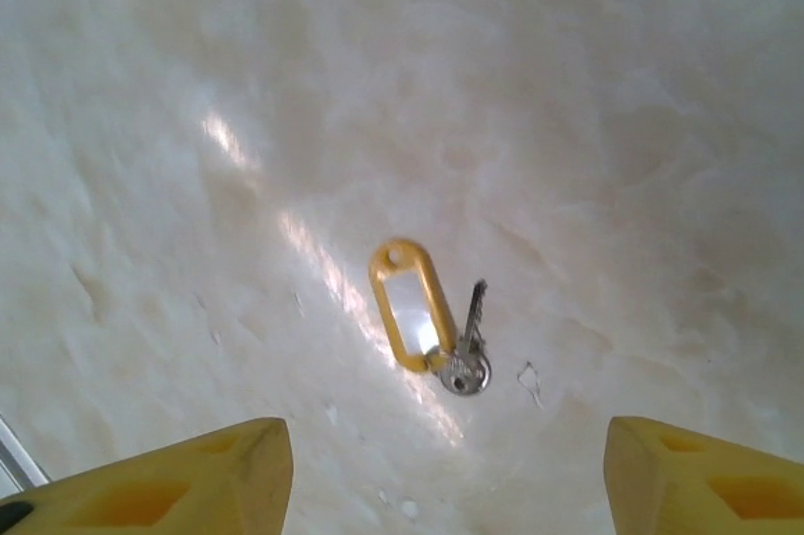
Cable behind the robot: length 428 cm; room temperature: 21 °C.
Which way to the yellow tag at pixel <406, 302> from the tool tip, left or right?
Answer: left
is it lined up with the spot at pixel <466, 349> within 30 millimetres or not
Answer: no
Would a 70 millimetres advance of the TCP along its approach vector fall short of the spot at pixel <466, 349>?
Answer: yes
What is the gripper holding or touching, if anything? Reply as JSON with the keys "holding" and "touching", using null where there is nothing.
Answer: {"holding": null, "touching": null}
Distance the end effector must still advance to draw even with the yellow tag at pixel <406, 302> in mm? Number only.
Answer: 99
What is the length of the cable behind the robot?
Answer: 428 cm
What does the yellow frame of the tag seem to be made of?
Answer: Plastic
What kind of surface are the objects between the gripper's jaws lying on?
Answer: A pale, marbled surface
